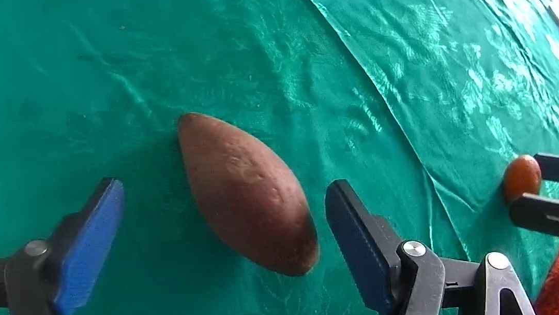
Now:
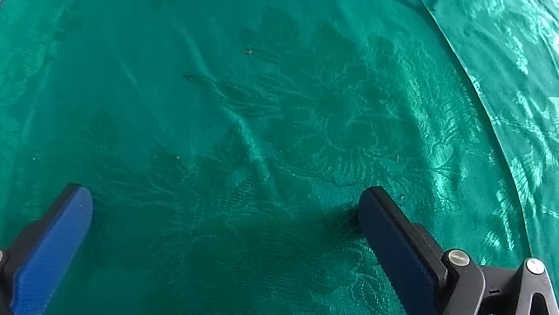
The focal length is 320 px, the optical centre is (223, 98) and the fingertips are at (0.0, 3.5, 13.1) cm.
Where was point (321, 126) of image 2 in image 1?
[184, 67]
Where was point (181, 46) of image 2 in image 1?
[71, 36]
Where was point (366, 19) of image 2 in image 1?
out of view
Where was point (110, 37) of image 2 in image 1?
[17, 44]
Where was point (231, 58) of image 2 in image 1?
[109, 36]
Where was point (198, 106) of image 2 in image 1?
[91, 76]
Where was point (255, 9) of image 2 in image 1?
out of view
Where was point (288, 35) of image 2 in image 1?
[151, 6]
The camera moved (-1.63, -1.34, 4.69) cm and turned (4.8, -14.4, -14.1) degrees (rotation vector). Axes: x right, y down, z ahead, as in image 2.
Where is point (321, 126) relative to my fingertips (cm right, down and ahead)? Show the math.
Same point in image 1: (184, 67)
Lens distortion: too large to triangulate
Depth: about 13.1 cm
Right of the camera: about 4.2 cm
Down from the camera: about 1.2 cm
From the fingertips = (right, down, depth) - fingertips = (4.2, 1.2, 13.1) - (0.0, 3.5, 13.1) = (4.2, -2.3, 0.0) cm
Between the fingers? no
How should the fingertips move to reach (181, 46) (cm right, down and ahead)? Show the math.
Same point in image 1: (71, 36)
Lens distortion: too large to triangulate
Depth: about 15.9 cm
Right of the camera = (x - centre x) * depth / focal length = (181 - 223) * 15.9 / 320 = -2.1 cm
Down from the camera = (y - centre y) * depth / focal length = (46 - 98) * 15.9 / 320 = -2.6 cm
From the fingertips = (right, down, depth) - fingertips = (-2.1, -2.6, 15.9) - (0.0, 3.5, 13.1) = (-2.1, -6.1, 2.8) cm
Between the fingers? no
